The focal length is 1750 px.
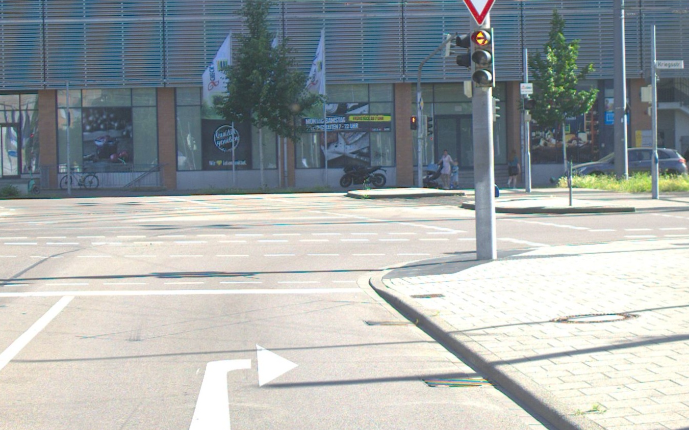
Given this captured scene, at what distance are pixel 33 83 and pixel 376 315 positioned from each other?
62775 millimetres

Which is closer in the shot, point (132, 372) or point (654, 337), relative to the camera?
point (132, 372)

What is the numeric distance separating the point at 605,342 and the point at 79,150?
219 ft

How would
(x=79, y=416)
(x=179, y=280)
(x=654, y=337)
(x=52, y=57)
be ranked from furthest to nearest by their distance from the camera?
(x=52, y=57), (x=179, y=280), (x=654, y=337), (x=79, y=416)

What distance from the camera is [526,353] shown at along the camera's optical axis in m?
13.5

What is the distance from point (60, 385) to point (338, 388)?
1922 millimetres

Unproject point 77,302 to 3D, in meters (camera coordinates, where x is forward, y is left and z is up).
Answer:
(18.75, 2.87, -0.93)

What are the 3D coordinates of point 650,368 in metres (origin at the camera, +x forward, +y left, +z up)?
(12.27, -2.14, -1.06)

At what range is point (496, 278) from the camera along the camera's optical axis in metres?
21.2

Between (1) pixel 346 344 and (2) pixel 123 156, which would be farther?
(2) pixel 123 156

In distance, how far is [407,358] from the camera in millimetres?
13730

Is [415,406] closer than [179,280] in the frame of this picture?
Yes

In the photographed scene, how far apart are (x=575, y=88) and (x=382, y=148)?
12.2m

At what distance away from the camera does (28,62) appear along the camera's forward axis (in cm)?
7803

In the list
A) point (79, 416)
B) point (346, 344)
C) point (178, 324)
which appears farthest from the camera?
point (178, 324)

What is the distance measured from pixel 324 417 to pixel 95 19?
68.9m

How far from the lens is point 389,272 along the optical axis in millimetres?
23587

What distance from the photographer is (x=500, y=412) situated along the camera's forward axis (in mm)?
10935

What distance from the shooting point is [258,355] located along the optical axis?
46.2 feet

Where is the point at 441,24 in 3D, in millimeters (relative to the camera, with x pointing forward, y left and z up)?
(78433, -4350, 8523)

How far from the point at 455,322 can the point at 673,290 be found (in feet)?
9.98

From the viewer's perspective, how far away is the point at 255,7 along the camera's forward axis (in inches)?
3076

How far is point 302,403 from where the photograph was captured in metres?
11.3
